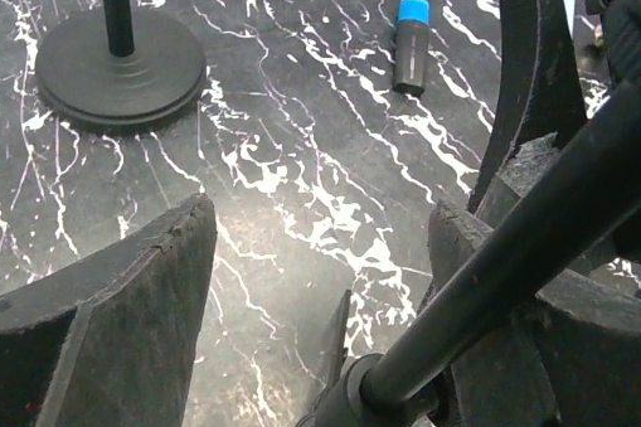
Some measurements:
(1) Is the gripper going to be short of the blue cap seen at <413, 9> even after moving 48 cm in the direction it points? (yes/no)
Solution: No.
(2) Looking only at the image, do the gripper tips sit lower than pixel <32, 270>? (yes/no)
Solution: No.
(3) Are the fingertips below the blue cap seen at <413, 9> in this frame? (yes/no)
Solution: Yes.
